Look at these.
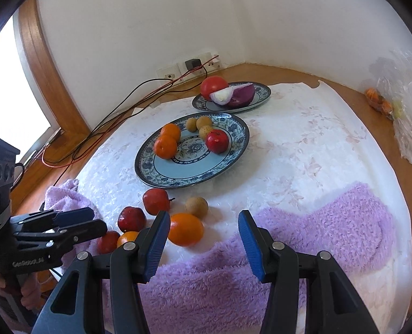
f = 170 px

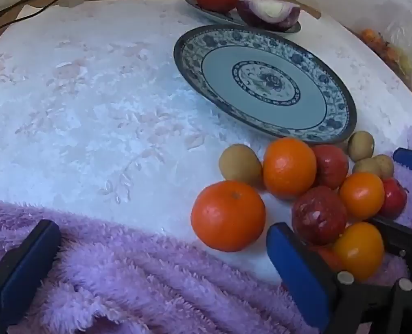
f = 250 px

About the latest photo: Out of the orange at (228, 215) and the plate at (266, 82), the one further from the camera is the plate.
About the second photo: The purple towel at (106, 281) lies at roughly 84 mm from the camera.
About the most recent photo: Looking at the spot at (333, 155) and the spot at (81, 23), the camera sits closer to the spot at (333, 155).
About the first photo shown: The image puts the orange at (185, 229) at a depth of 132 mm.
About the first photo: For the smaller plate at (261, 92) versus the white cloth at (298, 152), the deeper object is the smaller plate.
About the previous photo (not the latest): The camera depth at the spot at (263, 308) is 78 mm.
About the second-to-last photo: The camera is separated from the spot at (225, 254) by 117 mm.
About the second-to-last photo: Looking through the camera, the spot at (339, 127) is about 193 mm away.
